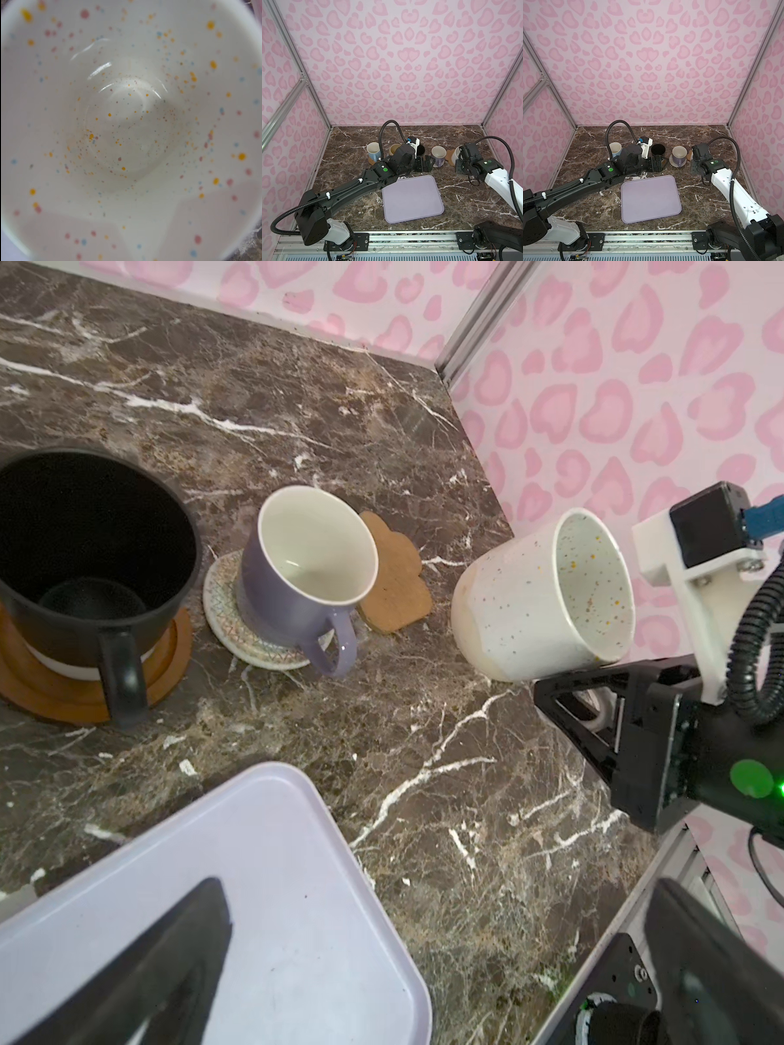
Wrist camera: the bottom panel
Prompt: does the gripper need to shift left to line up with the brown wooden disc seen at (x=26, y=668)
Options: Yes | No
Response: Yes

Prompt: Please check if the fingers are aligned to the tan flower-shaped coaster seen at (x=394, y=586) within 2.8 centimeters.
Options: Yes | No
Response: No

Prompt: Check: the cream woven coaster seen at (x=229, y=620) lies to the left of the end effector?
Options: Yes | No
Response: Yes

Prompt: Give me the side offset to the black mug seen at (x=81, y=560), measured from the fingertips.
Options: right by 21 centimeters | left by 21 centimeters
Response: left by 21 centimeters

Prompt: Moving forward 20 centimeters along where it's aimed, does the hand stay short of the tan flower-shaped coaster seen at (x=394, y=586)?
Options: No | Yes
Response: Yes

